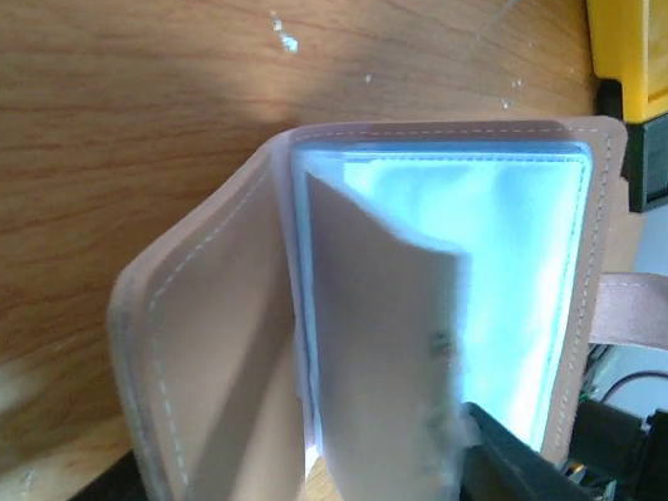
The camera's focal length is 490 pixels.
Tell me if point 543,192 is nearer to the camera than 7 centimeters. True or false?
False
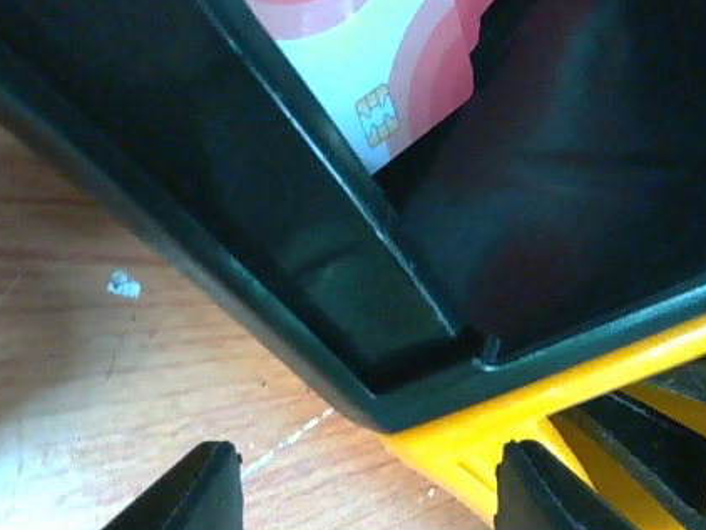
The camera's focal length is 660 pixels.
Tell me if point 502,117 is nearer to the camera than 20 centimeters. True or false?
True
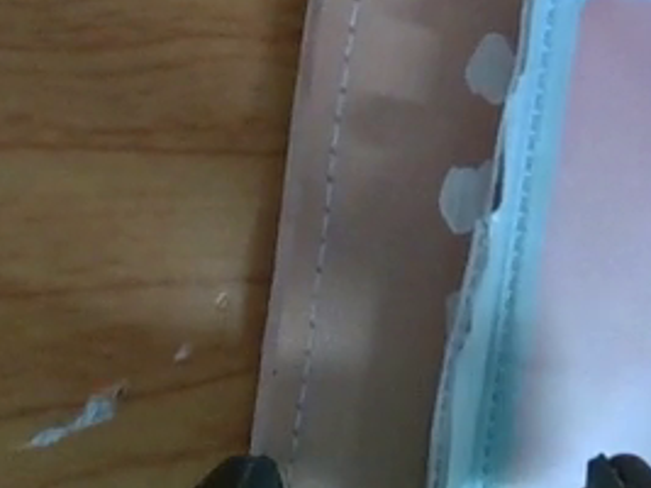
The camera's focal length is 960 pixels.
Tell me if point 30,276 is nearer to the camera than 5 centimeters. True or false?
False
